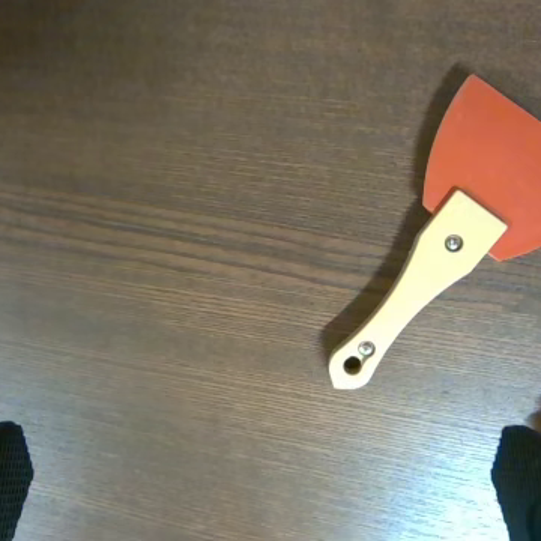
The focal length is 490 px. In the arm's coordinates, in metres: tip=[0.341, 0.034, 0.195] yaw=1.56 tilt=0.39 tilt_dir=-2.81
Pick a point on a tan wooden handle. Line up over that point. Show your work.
Tan wooden handle: pixel (463, 230)
Spot straight below the gripper: (305, 306)
Error right in the picture ≈ 0.087 m
Error up in the picture ≈ 0.046 m
Picture right, in the arm's axes = (cos(yaw), sin(yaw)) = (cos(1.56), sin(1.56)) = (0.011, 1.000)
Picture up, in the arm's axes = (-sin(yaw), cos(yaw)) = (-1.000, 0.011)
Move = error right × picture right + error up × picture up = 0.087 × (0.011, 1.000) + 0.046 × (-1.000, 0.011) = (-0.045, 0.088) m
Target = tip + move = (0.341, 0.034) + (-0.045, 0.088) = (0.296, 0.122) m
Distance to move = √((-0.045)² + 0.088²) = 0.099 m
Lined up before moving (within 0.02 m)? 0.099 ≥ 0.02, so no
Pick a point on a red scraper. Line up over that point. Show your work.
Red scraper: pixel (517, 187)
Spot straight below the gripper: (305, 306)
Error right in the picture ≈ 0.114 m
Error up in the picture ≈ 0.069 m
Picture right, in the arm's axes = (cos(yaw), sin(yaw)) = (cos(1.56), sin(1.56)) = (0.011, 1.000)
Picture up, in the arm's axes = (-sin(yaw), cos(yaw)) = (-1.000, 0.011)
Move = error right × picture right + error up × picture up = 0.114 × (0.011, 1.000) + 0.069 × (-1.000, 0.011) = (-0.068, 0.115) m
Target = tip + move = (0.341, 0.034) + (-0.068, 0.115) = (0.273, 0.149) m
Distance to move = √((-0.068)² + 0.115²) = 0.134 m
Lined up before moving (within 0.02 m)? 0.134 ≥ 0.02, so no
